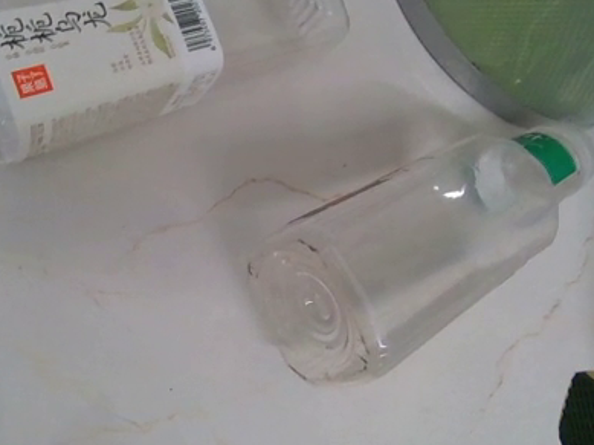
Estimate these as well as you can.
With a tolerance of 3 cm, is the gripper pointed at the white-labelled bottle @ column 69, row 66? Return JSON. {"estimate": false}
